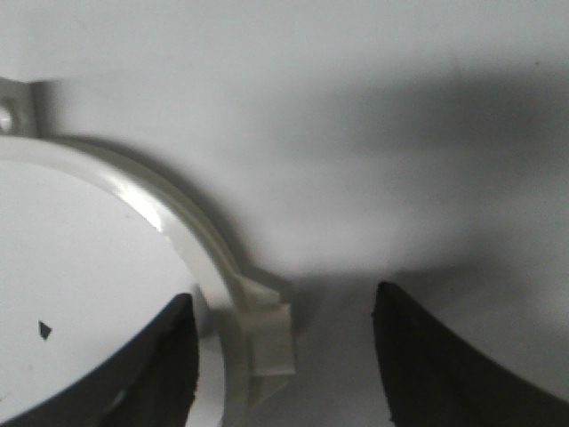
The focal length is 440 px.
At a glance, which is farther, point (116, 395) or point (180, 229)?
point (180, 229)

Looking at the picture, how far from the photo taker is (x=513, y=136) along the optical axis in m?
0.125

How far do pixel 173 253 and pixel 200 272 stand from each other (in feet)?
0.076

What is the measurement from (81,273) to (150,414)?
69 mm

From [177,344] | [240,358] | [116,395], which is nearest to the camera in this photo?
[116,395]

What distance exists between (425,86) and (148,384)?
103 millimetres

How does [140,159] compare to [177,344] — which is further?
[140,159]

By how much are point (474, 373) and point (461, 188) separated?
0.066 m

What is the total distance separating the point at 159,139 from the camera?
0.127 metres

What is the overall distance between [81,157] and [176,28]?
0.150ft

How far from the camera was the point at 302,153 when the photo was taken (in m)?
0.127

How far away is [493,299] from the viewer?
0.130 meters

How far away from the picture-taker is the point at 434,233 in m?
0.129

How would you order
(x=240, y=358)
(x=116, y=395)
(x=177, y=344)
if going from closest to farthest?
(x=116, y=395) < (x=177, y=344) < (x=240, y=358)

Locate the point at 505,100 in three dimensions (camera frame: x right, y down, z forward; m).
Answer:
(0.063, -0.029, 0.124)

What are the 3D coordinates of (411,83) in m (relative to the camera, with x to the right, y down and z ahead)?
(0.037, -0.034, 0.125)

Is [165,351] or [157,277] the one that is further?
[157,277]

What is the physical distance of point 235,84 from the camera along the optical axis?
4.95 inches

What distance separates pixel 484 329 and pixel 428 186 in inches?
1.81

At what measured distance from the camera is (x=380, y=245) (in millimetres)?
129

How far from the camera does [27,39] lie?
0.126 meters

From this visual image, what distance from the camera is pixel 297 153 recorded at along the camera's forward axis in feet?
0.418

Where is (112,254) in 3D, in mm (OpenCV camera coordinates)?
(-51, 15, 132)
